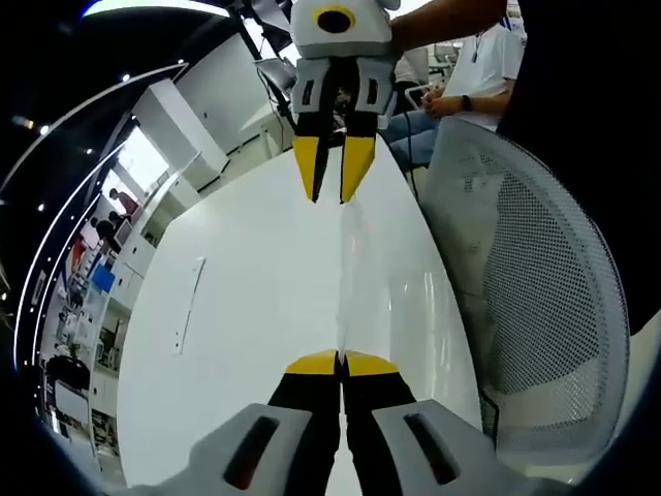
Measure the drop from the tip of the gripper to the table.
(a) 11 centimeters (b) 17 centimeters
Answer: b
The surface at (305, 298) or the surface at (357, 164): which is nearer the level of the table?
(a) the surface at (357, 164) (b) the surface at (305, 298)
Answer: b
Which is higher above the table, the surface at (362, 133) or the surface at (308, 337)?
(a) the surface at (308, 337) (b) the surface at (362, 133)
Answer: b
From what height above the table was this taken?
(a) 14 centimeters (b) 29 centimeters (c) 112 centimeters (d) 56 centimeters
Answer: b
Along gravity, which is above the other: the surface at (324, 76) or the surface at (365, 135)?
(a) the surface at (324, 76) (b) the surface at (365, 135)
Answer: a
